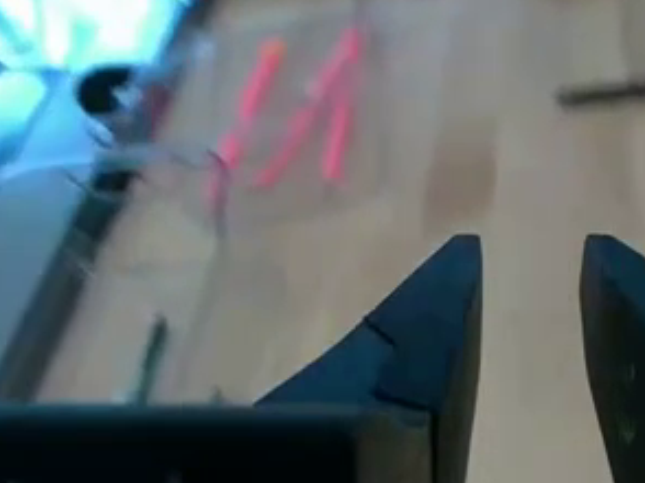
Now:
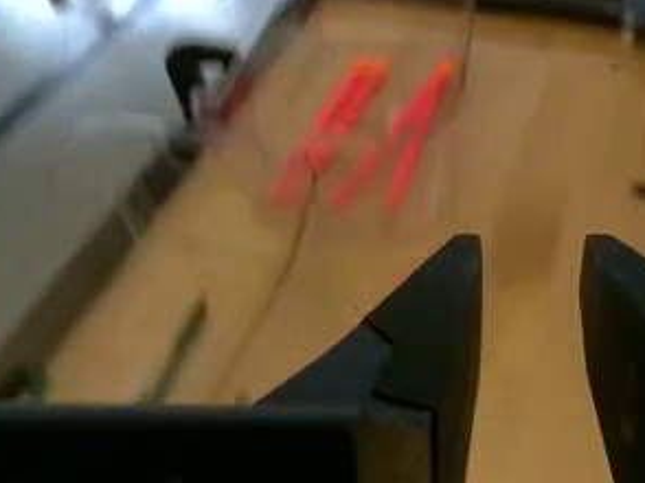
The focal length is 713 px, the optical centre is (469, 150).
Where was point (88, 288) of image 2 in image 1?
[49, 336]
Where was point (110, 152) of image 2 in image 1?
[40, 200]
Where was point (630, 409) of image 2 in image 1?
on the gripper
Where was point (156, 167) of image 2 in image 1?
[87, 207]
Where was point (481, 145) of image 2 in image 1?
[402, 98]
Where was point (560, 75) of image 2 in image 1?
[467, 8]
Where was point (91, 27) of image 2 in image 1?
[34, 81]
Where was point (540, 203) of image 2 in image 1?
[469, 138]
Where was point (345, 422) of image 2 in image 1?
on the gripper
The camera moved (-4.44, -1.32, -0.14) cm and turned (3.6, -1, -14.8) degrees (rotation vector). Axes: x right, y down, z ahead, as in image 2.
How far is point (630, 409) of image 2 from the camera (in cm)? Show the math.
In image 1: it moves with the camera, so can't triangulate
Estimated depth ≈ 8.1 cm
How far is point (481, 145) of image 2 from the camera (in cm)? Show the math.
In image 1: (402, 98)
Lens distortion: small
With the camera's turn undone = (402, 98) rotated by (-3.6, 1, 14.8) degrees = (424, 129)
Shift in x = 424 − 481 = -57 px
Pixels from centre = 424 − 469 = -45 px
Depth = (focal length × move right − pixels from centre × move ahead) ÷ shift = (713 × (-4.44) − (-45) × (-0.14)) ÷ (-57) = (-3165.72 − 6.3) ÷ (-57) = -3172.02 ÷ (-57) = 55.6 cm
